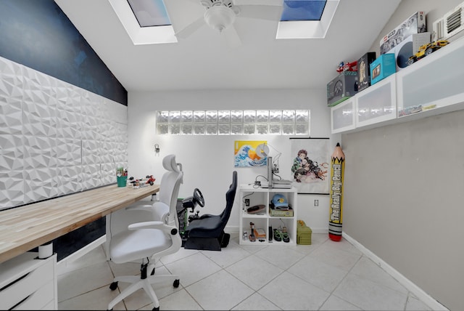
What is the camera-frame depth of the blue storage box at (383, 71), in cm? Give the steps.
Edges: (393, 53), (371, 85)
Actual span parallel to the image plane ~ 40.1 cm
Apparent span = sqrt((393 - 371)**2 + (85 - 53)**2) = 39 px
Focal length ~ 170 px
Distance = focal length * actual span / apparent span = 170 * 40.1 / 39 = 174.8 cm
